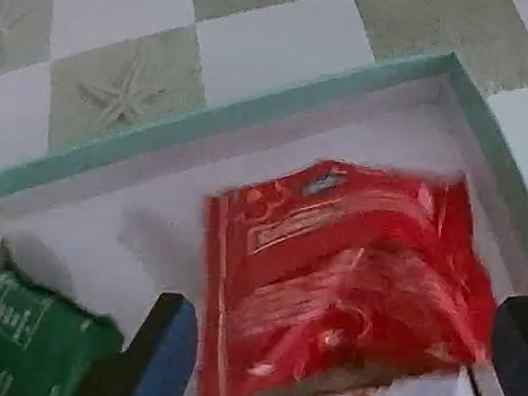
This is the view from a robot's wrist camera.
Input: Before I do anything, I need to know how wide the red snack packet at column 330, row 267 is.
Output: 8 cm
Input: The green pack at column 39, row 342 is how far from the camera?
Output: 15 cm
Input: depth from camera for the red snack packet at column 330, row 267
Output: 15 cm
